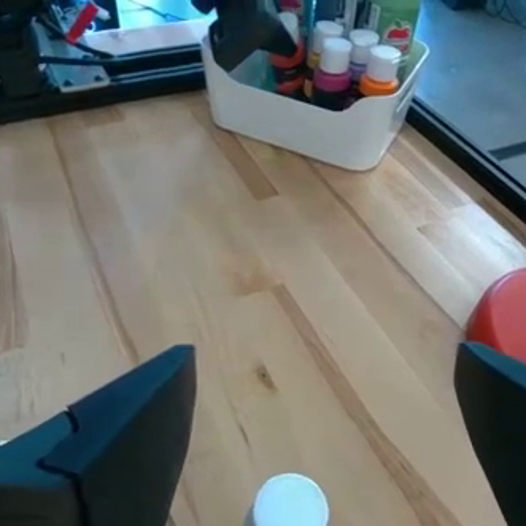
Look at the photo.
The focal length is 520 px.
Question: Lateral offset direction of the white-capped bottle @ (291,517) relative to the TCP: left or right?
Answer: left

Question: What is the projected distance from the fingertips to the white-capped bottle @ (291,517) along the approach direction (centimeters)? Just the number.
Answer: 4

Question: Up or down in the image to point at the white-capped bottle @ (291,517)?
Answer: down

